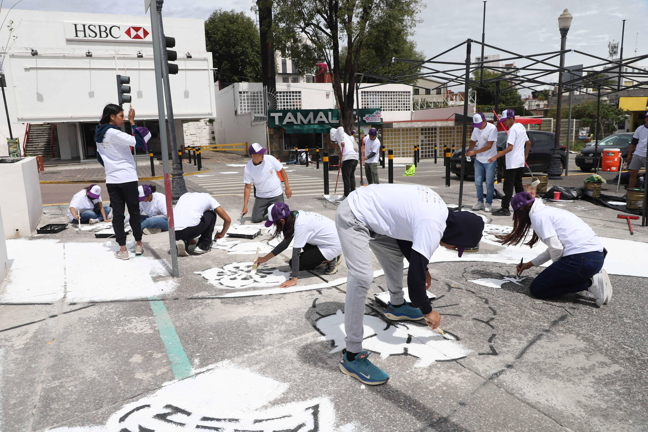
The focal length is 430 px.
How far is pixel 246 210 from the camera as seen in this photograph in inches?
277

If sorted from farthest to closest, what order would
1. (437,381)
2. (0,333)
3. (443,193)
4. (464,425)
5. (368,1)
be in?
(368,1) → (443,193) → (0,333) → (437,381) → (464,425)

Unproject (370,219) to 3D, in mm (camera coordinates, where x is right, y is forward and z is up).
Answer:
(298, 2750, -24)

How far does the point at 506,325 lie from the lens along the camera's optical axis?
3.46m

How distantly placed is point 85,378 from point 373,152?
868cm

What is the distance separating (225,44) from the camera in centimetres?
3947

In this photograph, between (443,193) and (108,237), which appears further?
(443,193)

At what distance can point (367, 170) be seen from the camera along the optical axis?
10664 mm

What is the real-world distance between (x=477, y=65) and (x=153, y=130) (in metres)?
23.1

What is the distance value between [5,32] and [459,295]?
83.4ft

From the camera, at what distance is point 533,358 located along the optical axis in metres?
2.95

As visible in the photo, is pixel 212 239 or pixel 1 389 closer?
pixel 1 389

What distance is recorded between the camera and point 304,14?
886 inches

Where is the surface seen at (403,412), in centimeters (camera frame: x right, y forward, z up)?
(45, 242, -111)

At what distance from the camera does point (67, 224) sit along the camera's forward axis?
762 centimetres

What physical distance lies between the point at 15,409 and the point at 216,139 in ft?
115

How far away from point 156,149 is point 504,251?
27344 millimetres

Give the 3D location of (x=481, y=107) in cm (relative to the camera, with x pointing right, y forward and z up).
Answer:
(1681, 4575, 1152)

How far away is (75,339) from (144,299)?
86 centimetres

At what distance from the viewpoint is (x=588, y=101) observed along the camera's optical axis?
43875 mm

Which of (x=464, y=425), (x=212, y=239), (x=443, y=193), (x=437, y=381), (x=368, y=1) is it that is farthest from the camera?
(x=368, y=1)

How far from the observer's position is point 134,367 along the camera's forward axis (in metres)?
2.94

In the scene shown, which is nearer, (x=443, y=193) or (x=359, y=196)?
(x=359, y=196)
